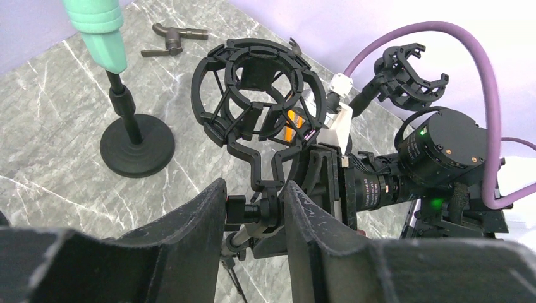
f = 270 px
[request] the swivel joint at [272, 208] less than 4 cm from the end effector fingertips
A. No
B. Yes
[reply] B
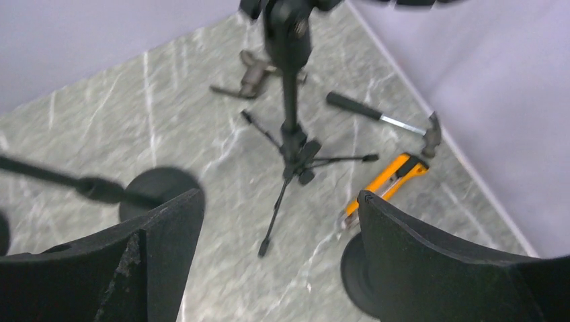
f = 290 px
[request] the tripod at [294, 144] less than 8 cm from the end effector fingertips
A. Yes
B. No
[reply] B
